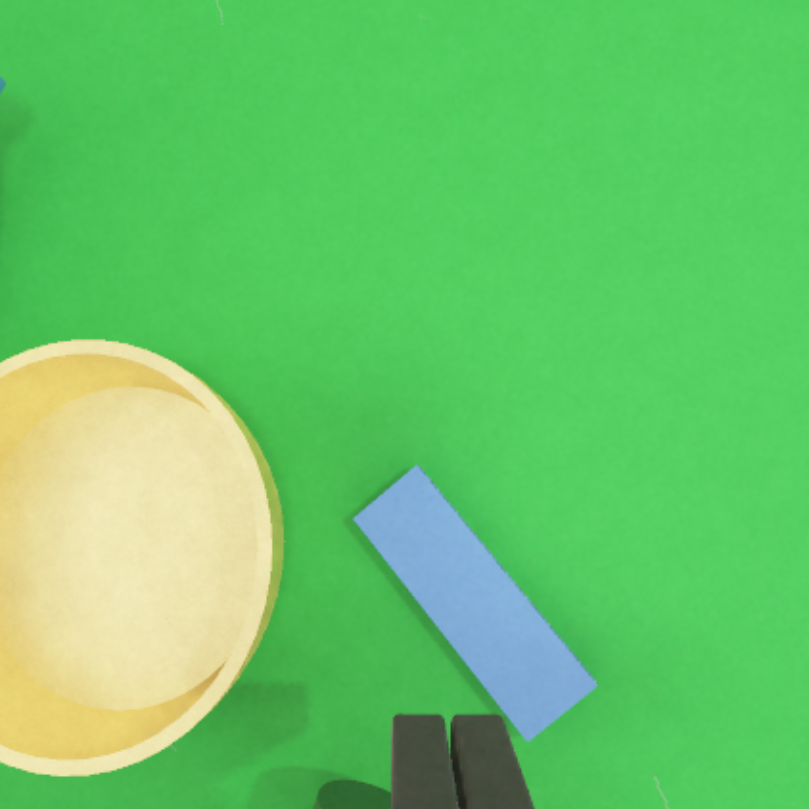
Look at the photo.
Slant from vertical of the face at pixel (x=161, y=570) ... 90°
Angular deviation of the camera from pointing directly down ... 12°
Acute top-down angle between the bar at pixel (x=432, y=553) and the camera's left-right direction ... 50°
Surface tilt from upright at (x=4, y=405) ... 12°
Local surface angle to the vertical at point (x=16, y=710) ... 13°
